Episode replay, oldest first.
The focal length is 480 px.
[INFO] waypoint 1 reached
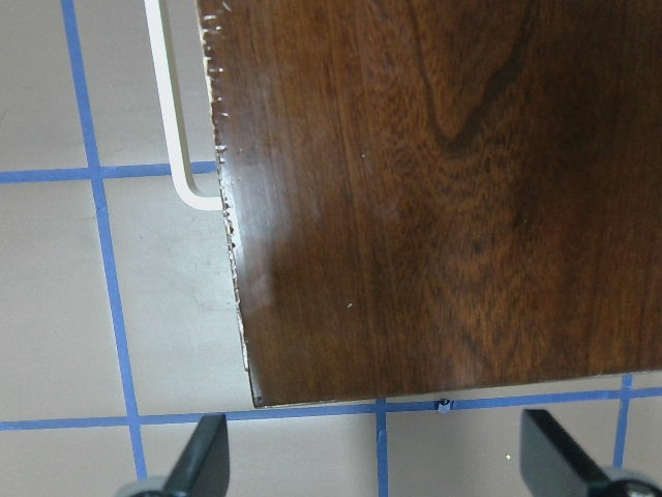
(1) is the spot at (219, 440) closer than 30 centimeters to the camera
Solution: yes
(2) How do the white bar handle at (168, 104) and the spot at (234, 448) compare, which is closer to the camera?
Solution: the white bar handle at (168, 104)
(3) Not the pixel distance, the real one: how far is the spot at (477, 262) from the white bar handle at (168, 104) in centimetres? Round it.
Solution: about 18 centimeters
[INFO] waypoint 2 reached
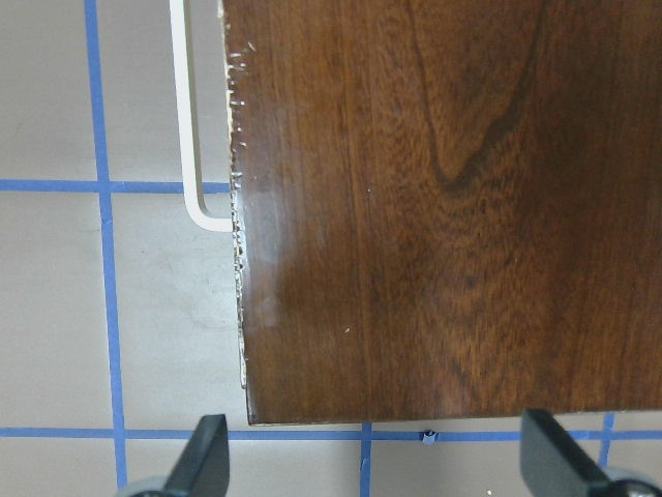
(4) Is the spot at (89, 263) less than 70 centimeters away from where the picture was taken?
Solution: yes
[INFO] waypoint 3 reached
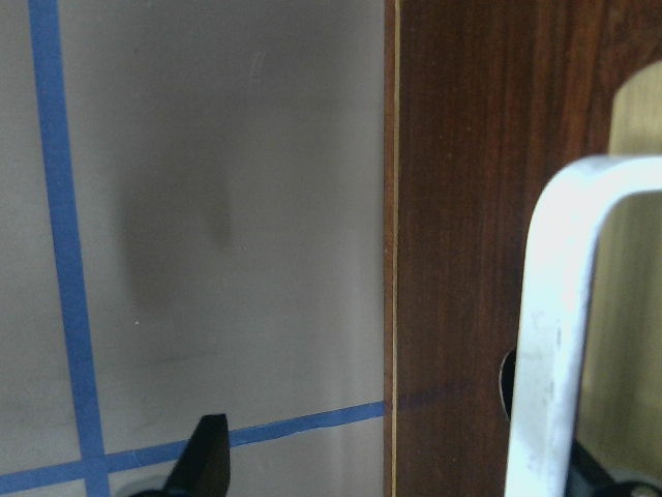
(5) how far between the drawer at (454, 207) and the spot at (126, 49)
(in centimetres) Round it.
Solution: about 15 centimeters
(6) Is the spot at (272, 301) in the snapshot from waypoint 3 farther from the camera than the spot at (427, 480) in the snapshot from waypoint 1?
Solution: no
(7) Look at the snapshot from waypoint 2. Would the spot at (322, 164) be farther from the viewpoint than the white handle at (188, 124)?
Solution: no
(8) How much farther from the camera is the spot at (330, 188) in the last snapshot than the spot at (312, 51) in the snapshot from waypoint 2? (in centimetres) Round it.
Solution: 3 centimeters
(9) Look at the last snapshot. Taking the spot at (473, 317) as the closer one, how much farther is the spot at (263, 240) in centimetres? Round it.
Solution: about 4 centimeters
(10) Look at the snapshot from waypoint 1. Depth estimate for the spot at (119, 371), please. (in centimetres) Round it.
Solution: about 46 centimeters
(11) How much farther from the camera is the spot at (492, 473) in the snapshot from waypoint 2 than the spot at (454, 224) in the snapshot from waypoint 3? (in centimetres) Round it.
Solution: 28 centimeters
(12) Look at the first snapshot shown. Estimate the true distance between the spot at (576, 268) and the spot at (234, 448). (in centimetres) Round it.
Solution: about 38 centimeters
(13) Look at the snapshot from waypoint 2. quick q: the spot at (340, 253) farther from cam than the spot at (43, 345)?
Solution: no
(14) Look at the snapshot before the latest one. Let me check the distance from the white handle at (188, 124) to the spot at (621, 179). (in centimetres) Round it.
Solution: about 23 centimeters
